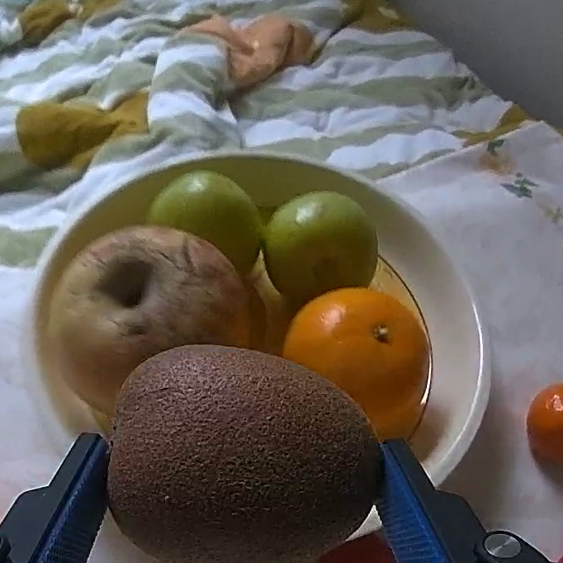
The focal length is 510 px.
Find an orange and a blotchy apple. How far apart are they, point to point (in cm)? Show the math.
Orange: at (360, 339), depth ≈ 17.5 cm
Blotchy apple: at (144, 290), depth ≈ 16.5 cm
Gap across the image ≈ 7.5 cm
Depth gap = 17.5 − 16.5 = 1.0 cm
Total distance = √(gap across the image² + depth gap²) = √(7.5² + 1.0²) = 7.6 cm
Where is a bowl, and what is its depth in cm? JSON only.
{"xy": [419, 272], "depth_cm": 24.5}
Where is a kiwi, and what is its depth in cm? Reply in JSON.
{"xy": [245, 462], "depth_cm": 9.5}
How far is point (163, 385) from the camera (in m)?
0.105
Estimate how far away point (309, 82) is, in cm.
74.2
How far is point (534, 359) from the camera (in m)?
0.240
